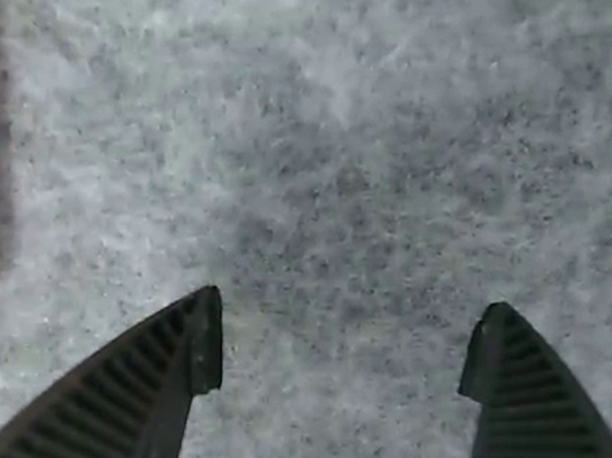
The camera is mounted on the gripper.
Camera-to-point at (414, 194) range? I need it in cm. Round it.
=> approximately 14 cm
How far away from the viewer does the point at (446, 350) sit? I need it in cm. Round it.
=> approximately 14 cm
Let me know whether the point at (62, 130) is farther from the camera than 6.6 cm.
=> yes
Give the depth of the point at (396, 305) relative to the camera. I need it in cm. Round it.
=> approximately 14 cm
